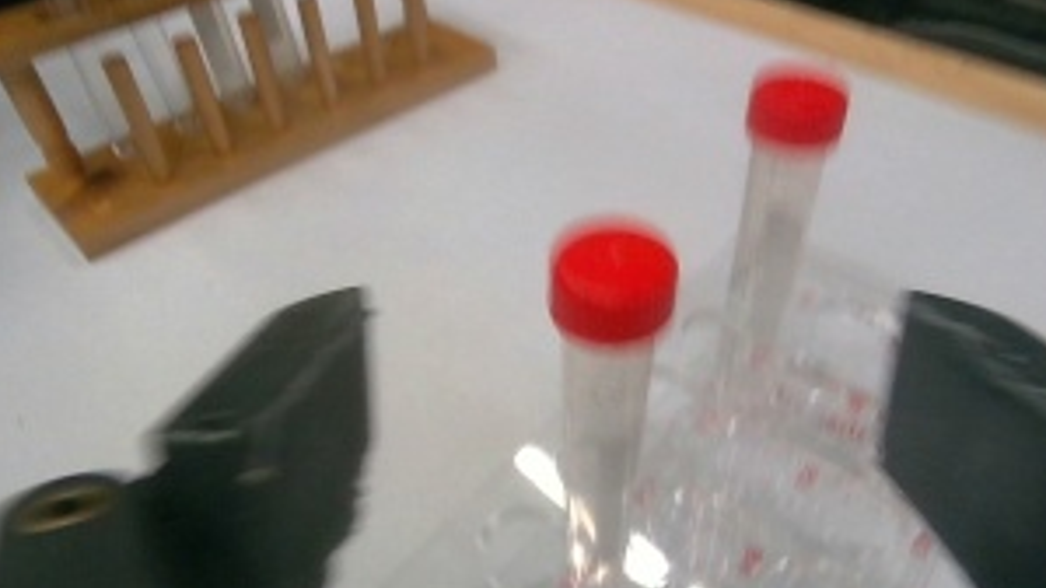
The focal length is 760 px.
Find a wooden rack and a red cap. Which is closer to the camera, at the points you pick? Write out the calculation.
Wooden rack: at (113, 194), depth ~ 34.3 cm
Red cap: at (610, 292), depth ~ 11.7 cm
Comparison: 11.7 < 34.3
Closer to the camera: red cap
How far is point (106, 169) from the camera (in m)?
0.357
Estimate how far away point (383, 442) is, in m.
0.255
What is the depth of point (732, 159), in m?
0.370
